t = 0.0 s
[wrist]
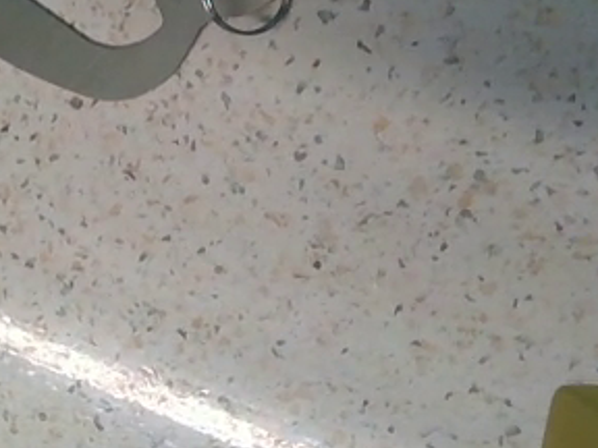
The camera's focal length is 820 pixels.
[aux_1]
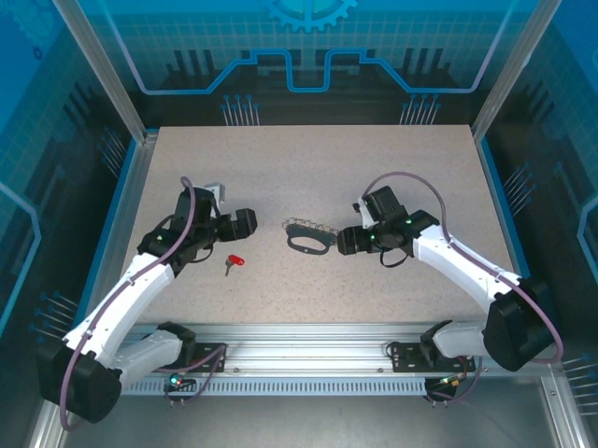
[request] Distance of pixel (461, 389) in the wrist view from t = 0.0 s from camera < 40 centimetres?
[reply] yes
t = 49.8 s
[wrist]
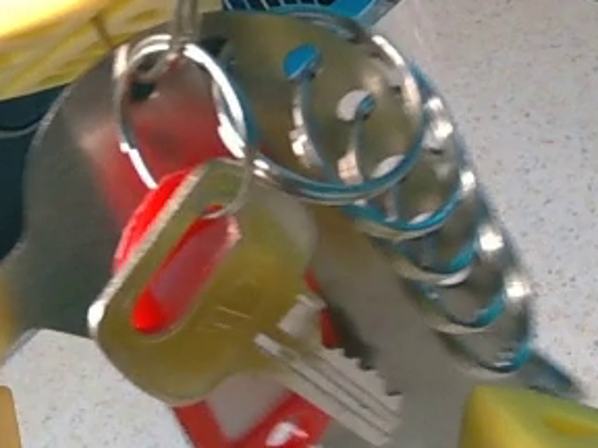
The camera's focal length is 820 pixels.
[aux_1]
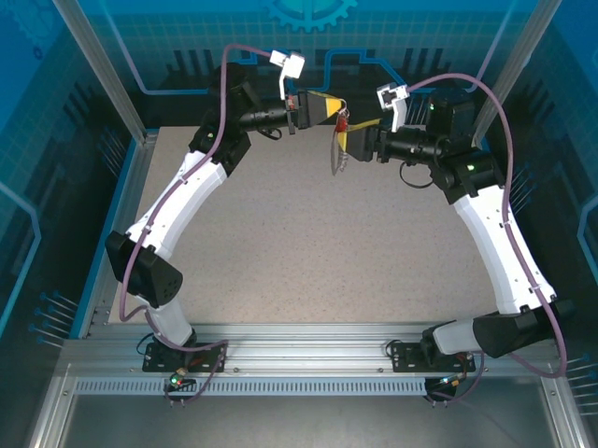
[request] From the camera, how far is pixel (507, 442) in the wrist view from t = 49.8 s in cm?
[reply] 8.4
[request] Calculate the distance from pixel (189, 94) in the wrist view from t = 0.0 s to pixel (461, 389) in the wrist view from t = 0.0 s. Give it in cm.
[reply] 9.8
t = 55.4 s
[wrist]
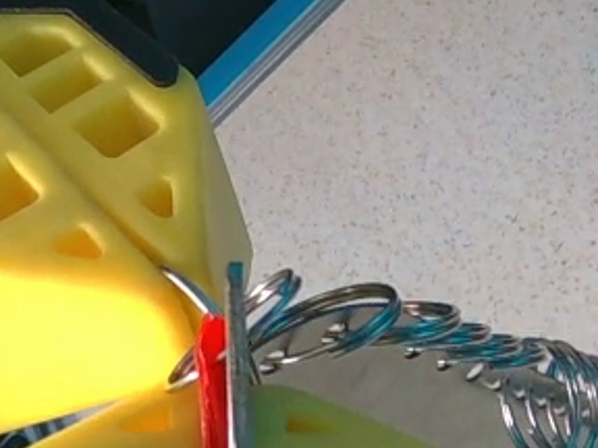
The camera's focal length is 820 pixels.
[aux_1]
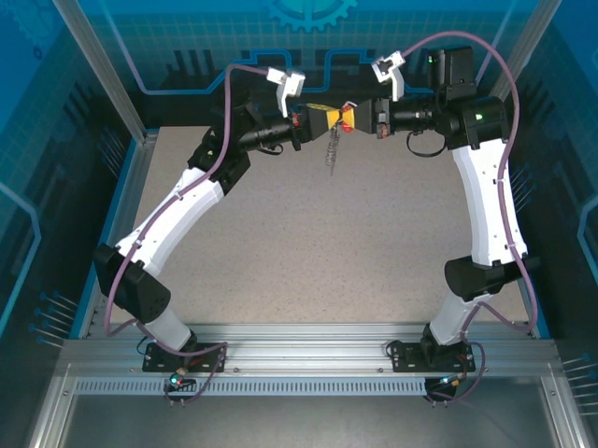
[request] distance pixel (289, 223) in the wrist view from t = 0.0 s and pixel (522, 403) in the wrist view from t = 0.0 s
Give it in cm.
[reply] 6.8
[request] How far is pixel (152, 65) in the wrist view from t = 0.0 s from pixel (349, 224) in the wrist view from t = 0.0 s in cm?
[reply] 6.5
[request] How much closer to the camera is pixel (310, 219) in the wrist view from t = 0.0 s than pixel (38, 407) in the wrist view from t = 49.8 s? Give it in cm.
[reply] 52.5
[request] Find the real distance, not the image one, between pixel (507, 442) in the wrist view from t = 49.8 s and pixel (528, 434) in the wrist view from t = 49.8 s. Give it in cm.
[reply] 0.3
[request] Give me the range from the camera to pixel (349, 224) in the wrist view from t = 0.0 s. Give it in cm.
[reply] 20.2
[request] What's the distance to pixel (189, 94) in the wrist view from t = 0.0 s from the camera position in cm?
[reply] 20.6
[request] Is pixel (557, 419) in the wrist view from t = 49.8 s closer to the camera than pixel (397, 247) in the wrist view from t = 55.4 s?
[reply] yes
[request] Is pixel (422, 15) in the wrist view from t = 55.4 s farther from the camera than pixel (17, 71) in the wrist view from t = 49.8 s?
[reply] yes
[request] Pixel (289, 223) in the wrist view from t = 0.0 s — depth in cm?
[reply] 20.5
